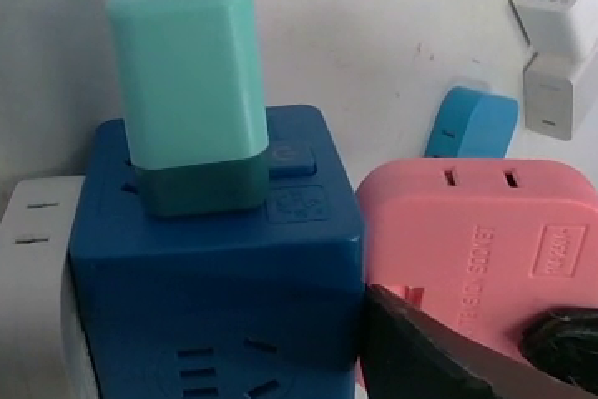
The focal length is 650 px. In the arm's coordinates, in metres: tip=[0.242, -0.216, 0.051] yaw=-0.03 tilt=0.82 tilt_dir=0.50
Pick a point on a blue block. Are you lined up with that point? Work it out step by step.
Blue block: at (221, 318)
Spot straight below the gripper: (176, 296)
Offset right in the picture ≈ -0.004 m
Offset up in the picture ≈ 0.007 m (measured parallel to the ground, though from here the point appears below the landing spot)
Picture right, in the arm's axes = (cos(yaw), sin(yaw)) = (cos(-0.03), sin(-0.03)) = (1.000, -0.030)
Picture up, in the arm's axes = (-sin(yaw), cos(yaw)) = (0.030, 1.000)
Move = offset right × picture right + offset up × picture up = -0.004 × (1.000, -0.030) + 0.007 × (0.030, 1.000) = (-0.004, 0.007) m
New position = tip + move = (0.242, -0.216) + (-0.004, 0.007) = (0.238, -0.209) m
Distance to move = √((-0.004)² + 0.007²) = 0.008 m
Lined up (within 0.02 m)? 0.008 < 0.02, so yes
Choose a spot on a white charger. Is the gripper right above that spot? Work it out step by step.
White charger: at (37, 363)
Spot straight below the gripper: (176, 296)
Offset right in the picture ≈ -0.037 m
Offset up in the picture ≈ 0.007 m (measured parallel to the ground, though from here the point appears below the landing spot)
Picture right, in the arm's axes = (cos(yaw), sin(yaw)) = (cos(-0.03), sin(-0.03)) = (1.000, -0.030)
Picture up, in the arm's axes = (-sin(yaw), cos(yaw)) = (0.030, 1.000)
Move = offset right × picture right + offset up × picture up = -0.037 × (1.000, -0.030) + 0.007 × (0.030, 1.000) = (-0.037, 0.008) m
New position = tip + move = (0.242, -0.216) + (-0.037, 0.008) = (0.205, -0.208) m
Distance to move = √((-0.037)² + 0.008²) = 0.038 m
Lined up (within 0.02 m)? 0.038 ≥ 0.02, so no
